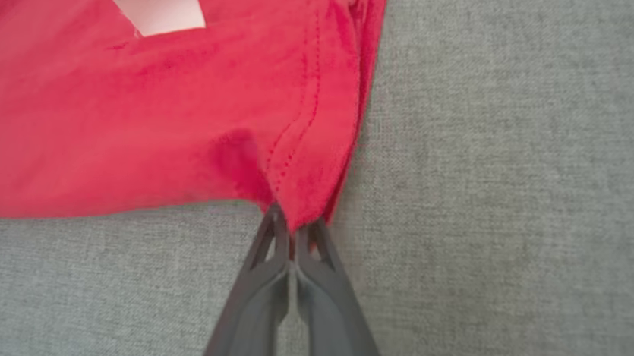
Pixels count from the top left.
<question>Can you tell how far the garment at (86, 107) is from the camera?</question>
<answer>14 centimetres.</answer>
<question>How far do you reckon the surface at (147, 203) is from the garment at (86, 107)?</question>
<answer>5 centimetres.</answer>
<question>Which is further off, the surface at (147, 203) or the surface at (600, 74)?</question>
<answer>The surface at (147, 203).</answer>
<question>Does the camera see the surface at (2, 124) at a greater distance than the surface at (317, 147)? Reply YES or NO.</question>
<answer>YES.</answer>
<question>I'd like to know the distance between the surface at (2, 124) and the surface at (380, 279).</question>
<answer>17 centimetres.</answer>
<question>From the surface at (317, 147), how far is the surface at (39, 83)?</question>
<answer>13 centimetres.</answer>
